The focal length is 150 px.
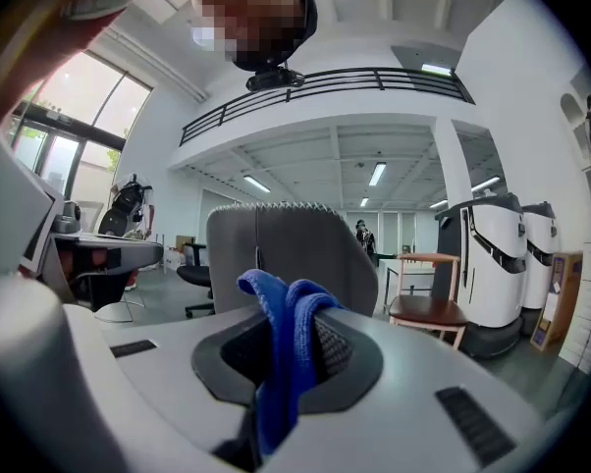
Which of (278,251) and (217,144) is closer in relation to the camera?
(278,251)

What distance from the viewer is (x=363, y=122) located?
5.156 feet

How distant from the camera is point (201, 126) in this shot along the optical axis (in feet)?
8.61

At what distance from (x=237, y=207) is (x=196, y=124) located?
432.9cm

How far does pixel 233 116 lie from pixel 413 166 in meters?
4.12

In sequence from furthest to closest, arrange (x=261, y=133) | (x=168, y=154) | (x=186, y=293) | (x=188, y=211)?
1. (x=188, y=211)
2. (x=168, y=154)
3. (x=261, y=133)
4. (x=186, y=293)

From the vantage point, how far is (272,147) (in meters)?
2.68

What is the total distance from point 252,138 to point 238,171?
189.4 cm

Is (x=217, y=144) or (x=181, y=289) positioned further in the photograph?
(x=217, y=144)

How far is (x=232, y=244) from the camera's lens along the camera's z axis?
289 mm

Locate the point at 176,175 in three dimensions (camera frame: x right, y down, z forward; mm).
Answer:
(-3089, -1555, 3039)

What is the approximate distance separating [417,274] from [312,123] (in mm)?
2269

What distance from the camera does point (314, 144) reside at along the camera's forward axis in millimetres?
2529

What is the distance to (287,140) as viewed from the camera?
2.45 m

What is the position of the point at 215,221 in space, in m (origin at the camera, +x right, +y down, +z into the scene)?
(-0.174, -0.032, 0.298)

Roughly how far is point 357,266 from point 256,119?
264.2cm

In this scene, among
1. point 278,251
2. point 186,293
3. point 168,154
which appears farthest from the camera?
point 168,154

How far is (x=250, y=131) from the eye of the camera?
195.6 centimetres

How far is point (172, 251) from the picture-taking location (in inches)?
107.60

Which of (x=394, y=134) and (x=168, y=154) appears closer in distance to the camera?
(x=394, y=134)

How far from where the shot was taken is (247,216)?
0.27 meters

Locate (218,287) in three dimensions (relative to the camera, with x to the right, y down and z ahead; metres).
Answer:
(-0.188, 0.125, 0.330)

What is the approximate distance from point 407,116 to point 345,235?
2297mm
